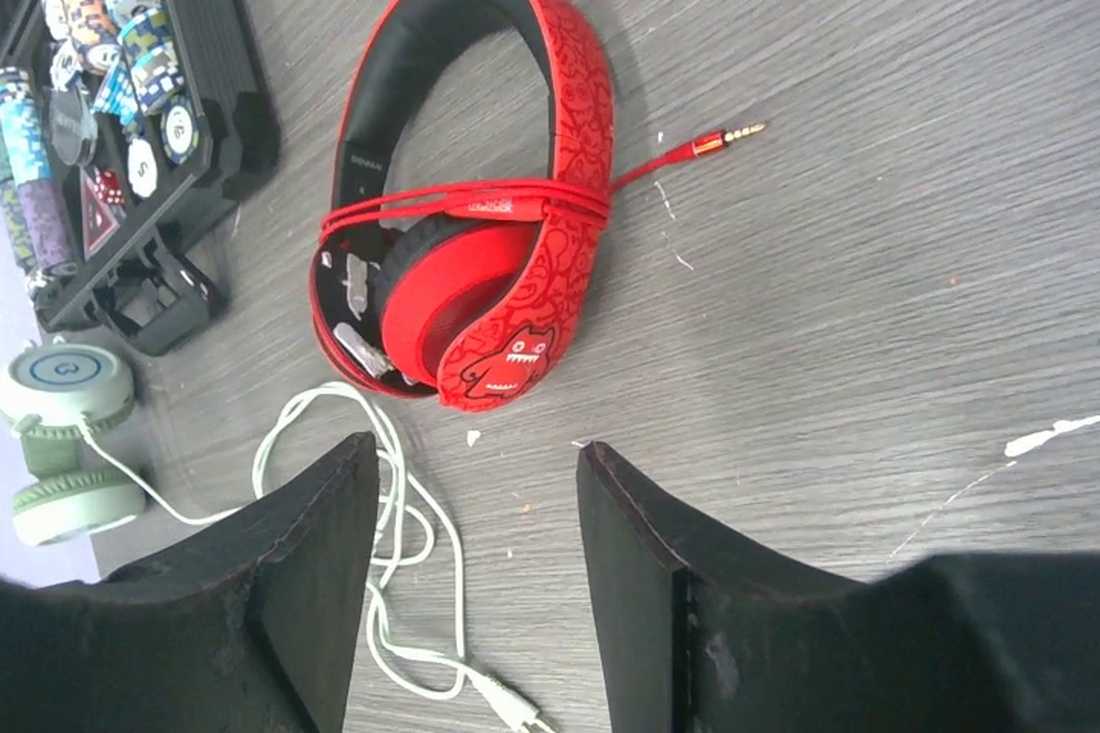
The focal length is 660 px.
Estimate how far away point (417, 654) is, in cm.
39.1
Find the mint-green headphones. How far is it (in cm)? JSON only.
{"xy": [61, 385], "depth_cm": 53.1}
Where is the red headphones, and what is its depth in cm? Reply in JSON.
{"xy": [449, 298], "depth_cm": 24.1}
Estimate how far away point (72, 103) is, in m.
0.454
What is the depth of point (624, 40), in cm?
26.7
